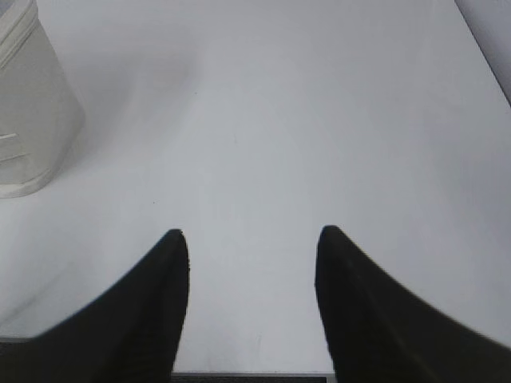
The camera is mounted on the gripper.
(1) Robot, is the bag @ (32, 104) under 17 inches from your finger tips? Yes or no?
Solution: yes
